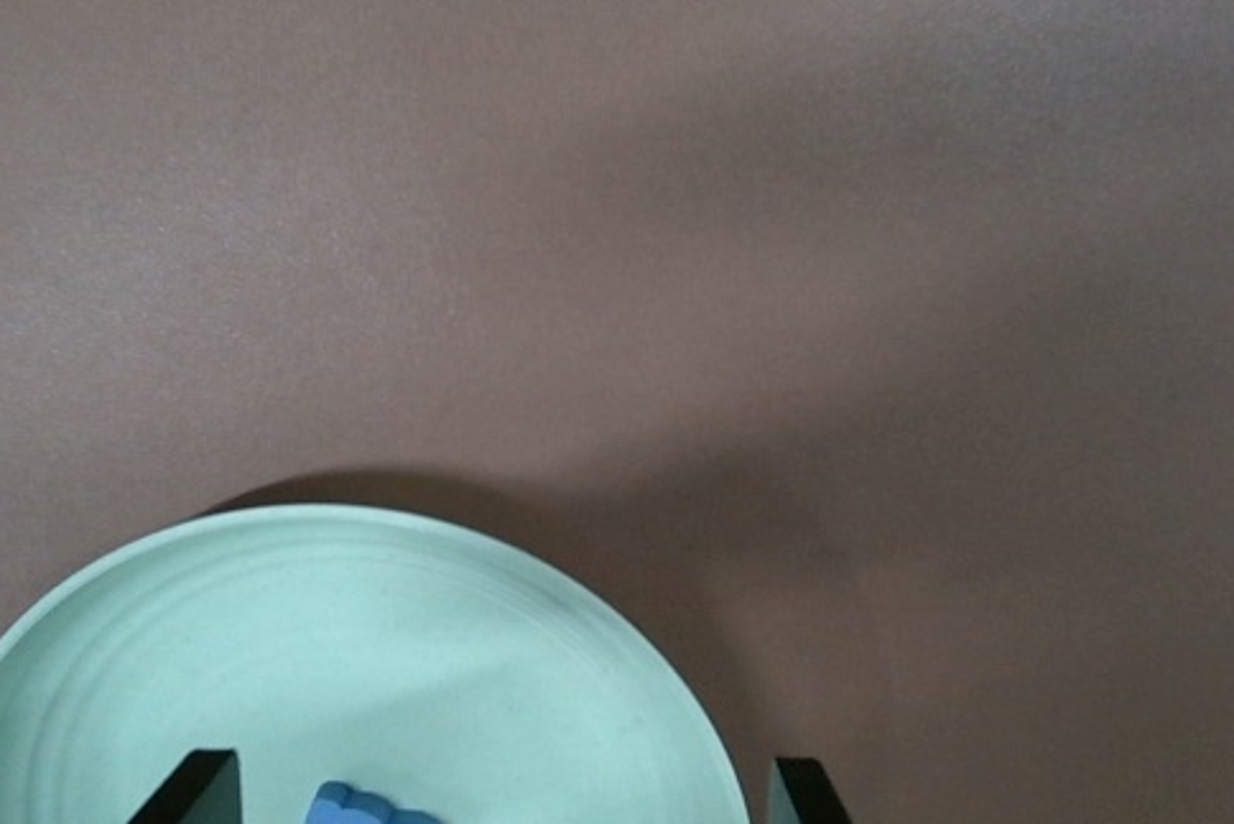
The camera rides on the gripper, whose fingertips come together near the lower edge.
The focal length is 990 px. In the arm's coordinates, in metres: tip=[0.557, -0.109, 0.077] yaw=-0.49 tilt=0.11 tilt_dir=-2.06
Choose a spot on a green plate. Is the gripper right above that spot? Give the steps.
Green plate: pixel (587, 715)
Spot straight below the gripper: (526, 634)
Error right in the picture ~ 0.015 m
Error up in the picture ~ -0.022 m
Picture right, in the arm's axes = (cos(yaw), sin(yaw)) = (cos(-0.49), sin(-0.49)) = (0.882, -0.471)
Picture up, in the arm's axes = (-sin(yaw), cos(yaw)) = (0.471, 0.882)
Move = error right * picture right + error up * picture up = 0.015 * (0.882, -0.471) + (-0.022) * (0.471, 0.882) = (0.003, -0.026) m
Target = tip + move = (0.557, -0.109) + (0.003, -0.026) = (0.560, -0.135) m
Length of the move = sqrt(0.003**2 + (-0.026)**2) = 0.026 m
Lined up (within 0.02 m)? 0.026 >= 0.02, so no
